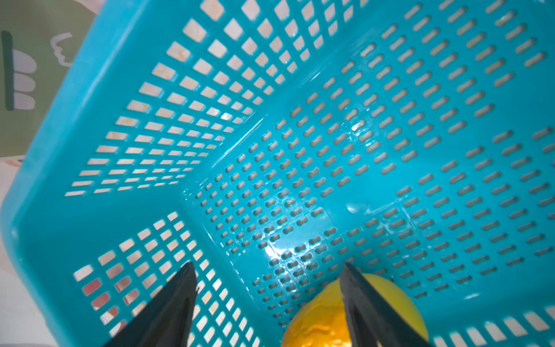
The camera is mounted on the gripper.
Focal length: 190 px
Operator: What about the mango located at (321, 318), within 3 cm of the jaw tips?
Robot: no
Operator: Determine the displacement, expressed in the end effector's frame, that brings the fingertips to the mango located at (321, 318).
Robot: 3.3 cm to the right; 5.5 cm down; 1.2 cm forward
